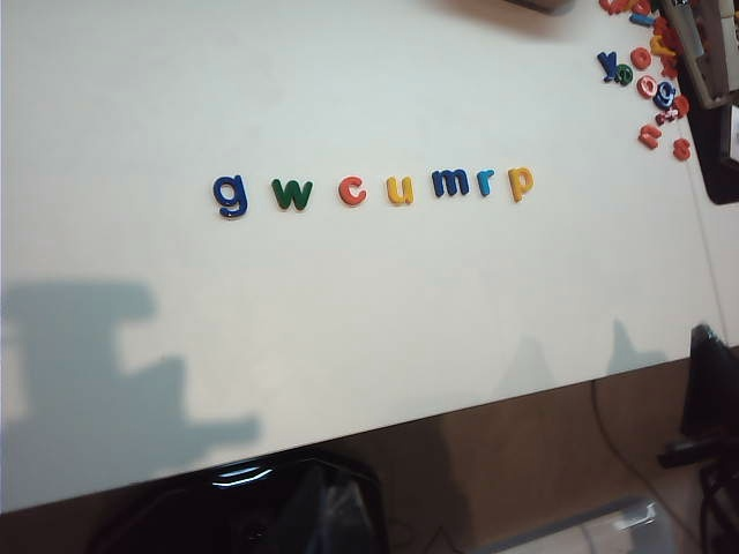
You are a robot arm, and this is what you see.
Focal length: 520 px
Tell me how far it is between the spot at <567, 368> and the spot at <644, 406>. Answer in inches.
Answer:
38.5 inches
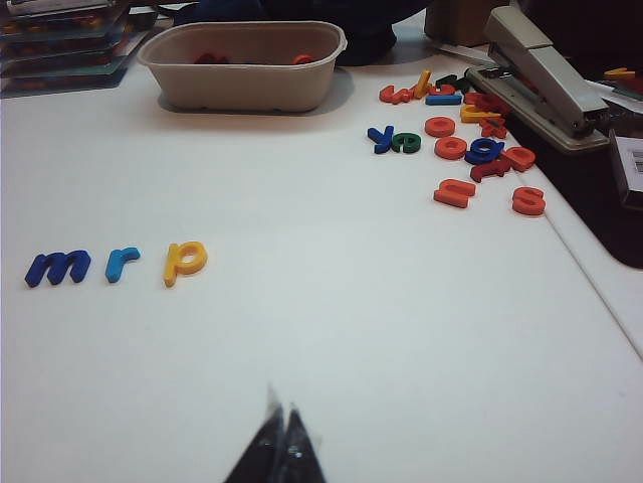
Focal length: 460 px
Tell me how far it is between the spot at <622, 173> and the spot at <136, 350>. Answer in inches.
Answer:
12.4 inches
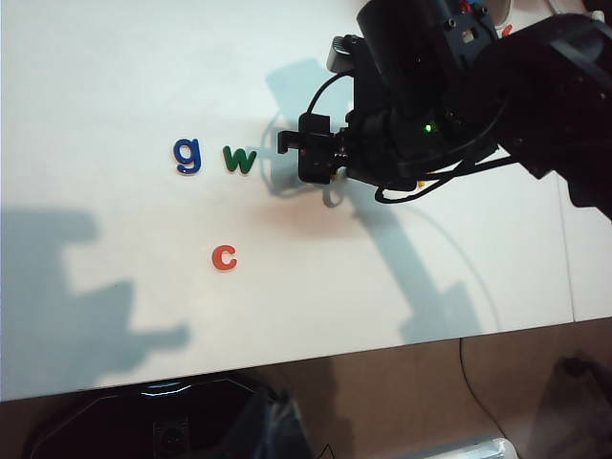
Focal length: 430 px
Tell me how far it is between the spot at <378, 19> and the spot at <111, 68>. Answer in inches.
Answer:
10.0 inches
